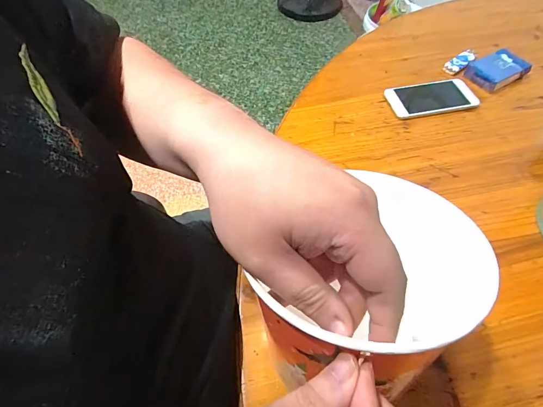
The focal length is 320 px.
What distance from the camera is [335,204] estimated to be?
0.503ft

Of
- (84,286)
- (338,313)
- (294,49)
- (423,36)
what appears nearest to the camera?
(338,313)

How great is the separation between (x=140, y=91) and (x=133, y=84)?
0.052 ft

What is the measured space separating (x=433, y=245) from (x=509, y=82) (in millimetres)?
465

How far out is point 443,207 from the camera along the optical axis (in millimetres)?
234

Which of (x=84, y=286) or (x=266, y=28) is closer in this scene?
(x=84, y=286)

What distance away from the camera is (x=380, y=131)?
47.1cm

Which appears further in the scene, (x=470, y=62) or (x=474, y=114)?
(x=470, y=62)

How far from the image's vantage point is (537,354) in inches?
12.28

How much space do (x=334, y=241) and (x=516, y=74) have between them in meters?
0.549

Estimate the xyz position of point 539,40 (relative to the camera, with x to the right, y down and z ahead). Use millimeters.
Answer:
(482, -293, 579)

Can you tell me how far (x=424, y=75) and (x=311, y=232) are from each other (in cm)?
51.2

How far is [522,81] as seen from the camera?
1.711 feet

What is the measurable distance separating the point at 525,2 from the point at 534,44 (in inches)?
5.37

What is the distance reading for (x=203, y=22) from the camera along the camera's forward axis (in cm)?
206.4

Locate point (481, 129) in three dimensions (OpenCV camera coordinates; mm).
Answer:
(306, -108, 470)

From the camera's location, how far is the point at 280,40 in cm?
189.9

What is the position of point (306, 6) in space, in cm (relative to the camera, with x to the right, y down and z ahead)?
(21.8, -123.9, 202.8)

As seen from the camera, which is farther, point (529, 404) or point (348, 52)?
point (348, 52)

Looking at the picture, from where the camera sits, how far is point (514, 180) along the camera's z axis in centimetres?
42.6

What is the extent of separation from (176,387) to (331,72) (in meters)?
0.500

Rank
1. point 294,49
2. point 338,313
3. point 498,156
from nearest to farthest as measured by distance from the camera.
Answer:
1. point 338,313
2. point 498,156
3. point 294,49

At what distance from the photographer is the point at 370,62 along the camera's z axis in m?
0.555
